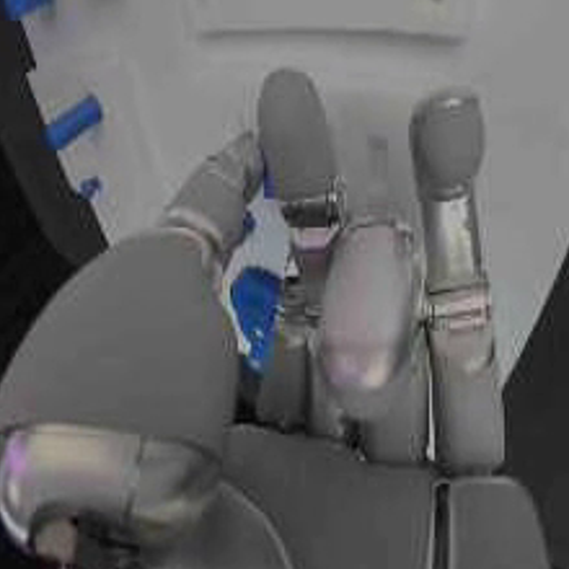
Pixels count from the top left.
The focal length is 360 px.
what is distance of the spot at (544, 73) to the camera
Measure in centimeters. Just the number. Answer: 8.3
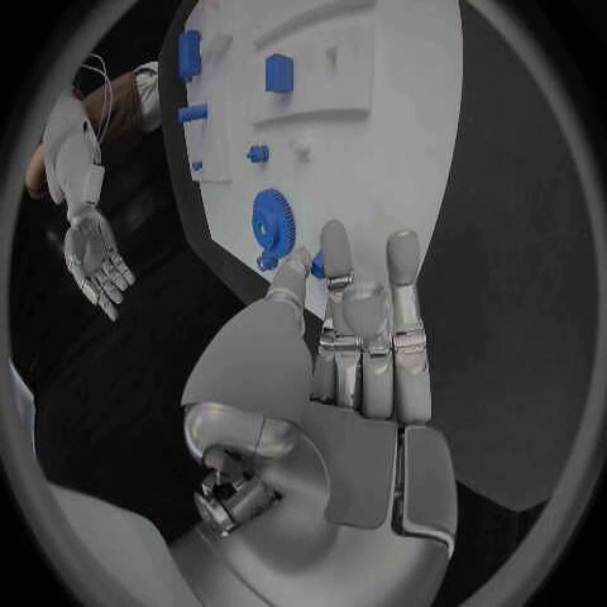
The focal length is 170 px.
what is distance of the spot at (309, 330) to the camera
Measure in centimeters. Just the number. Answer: 25.2
